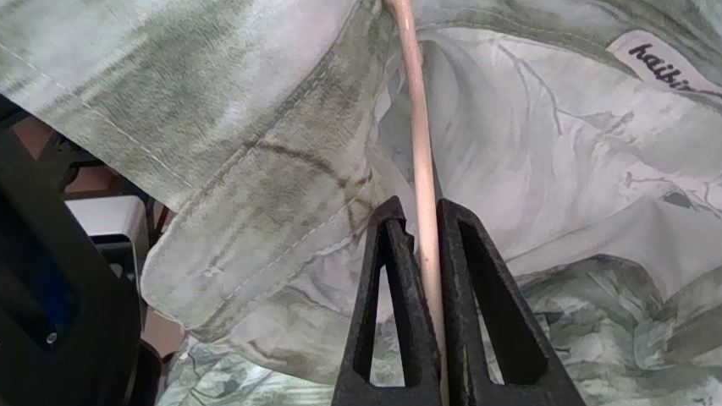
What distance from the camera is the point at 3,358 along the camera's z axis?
32.6cm

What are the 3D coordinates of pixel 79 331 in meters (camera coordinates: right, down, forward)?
(-0.210, 0.096, 0.409)

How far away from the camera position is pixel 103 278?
0.451 meters

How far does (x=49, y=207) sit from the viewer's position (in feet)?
1.266

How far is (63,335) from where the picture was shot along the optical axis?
0.396 m

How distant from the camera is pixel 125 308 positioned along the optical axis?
0.476 m

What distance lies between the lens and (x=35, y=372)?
352 millimetres

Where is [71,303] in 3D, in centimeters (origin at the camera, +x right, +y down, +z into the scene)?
(-21.4, 7.5, 40.8)

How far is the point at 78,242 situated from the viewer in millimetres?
419

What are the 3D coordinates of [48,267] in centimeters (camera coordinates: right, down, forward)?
(-22.0, 4.6, 39.0)

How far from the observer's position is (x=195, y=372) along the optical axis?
38.5cm

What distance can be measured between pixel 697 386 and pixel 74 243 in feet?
1.343

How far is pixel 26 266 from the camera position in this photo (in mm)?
379
